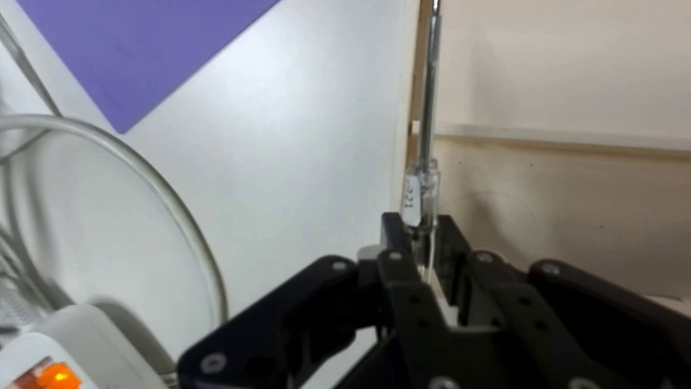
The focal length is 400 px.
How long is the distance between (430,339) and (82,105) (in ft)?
0.869

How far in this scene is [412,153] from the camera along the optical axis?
0.215 m

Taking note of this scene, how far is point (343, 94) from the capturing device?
0.755 feet

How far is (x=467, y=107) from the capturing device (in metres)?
0.222

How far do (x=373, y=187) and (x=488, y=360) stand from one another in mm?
158

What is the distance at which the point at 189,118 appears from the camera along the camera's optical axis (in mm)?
245

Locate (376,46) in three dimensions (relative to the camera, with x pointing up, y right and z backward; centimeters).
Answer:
(8.4, 1.6, -22.3)

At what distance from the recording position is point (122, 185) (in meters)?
0.258

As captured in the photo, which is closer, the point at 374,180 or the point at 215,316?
the point at 374,180

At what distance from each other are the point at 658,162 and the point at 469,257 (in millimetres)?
159

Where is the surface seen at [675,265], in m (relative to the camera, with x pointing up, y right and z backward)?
(-0.039, 0.184, -0.224)

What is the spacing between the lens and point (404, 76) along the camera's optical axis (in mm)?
202

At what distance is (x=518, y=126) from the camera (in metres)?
0.220

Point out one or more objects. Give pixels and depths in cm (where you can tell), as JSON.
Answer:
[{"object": "wooden tray", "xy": [561, 205], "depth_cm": 22.5}, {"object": "clear-handled screwdriver", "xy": [426, 127]}]

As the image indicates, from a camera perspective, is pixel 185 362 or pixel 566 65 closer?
pixel 185 362

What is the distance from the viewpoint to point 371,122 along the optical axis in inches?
9.10

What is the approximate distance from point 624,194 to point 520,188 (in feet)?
0.182
